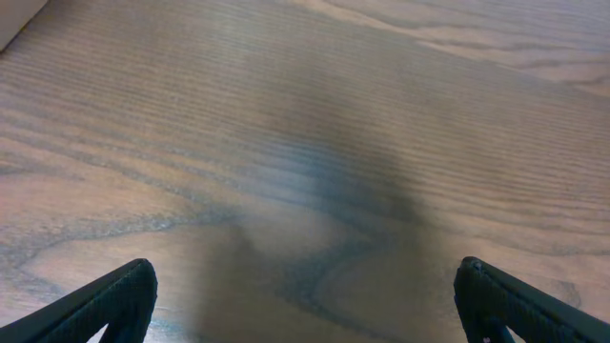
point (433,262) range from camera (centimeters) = 19
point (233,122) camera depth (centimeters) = 20
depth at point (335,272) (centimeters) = 17
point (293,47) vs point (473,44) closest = point (293,47)
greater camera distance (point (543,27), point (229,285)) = point (543,27)
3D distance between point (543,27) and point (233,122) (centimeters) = 33
